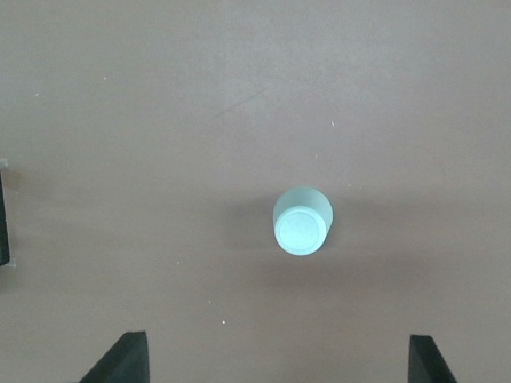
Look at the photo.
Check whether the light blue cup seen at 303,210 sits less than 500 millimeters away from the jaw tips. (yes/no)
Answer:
yes
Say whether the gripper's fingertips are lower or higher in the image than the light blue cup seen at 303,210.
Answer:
lower
